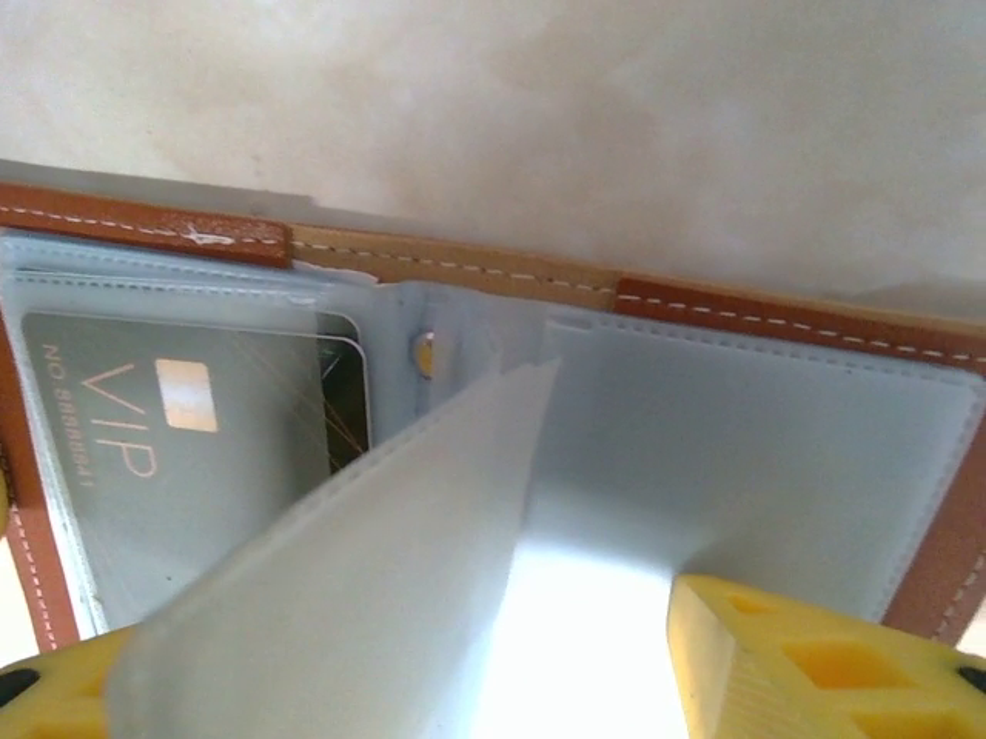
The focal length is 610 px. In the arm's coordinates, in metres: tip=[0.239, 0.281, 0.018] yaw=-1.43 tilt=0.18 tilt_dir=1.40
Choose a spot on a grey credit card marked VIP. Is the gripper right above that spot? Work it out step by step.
Grey credit card marked VIP: at (154, 447)
Spot straight below the gripper: (502, 583)
Gap right in the image ~ -0.057 m
Gap up in the image ~ 0.021 m
Image right, in the arm's axes = (cos(yaw), sin(yaw)) = (cos(-1.43), sin(-1.43)) = (0.140, -0.990)
Image up, in the arm's axes = (-sin(yaw), cos(yaw)) = (0.990, 0.140)
Move = gap right * image right + gap up * image up = -0.057 * (0.140, -0.990) + 0.021 * (0.990, 0.140) = (0.013, 0.059) m
New position = tip + move = (0.239, 0.281) + (0.013, 0.059) = (0.252, 0.340) m
Distance to move = sqrt(0.013**2 + 0.059**2) = 0.060 m
Lined up (within 0.02 m)? 0.060 >= 0.02, so no
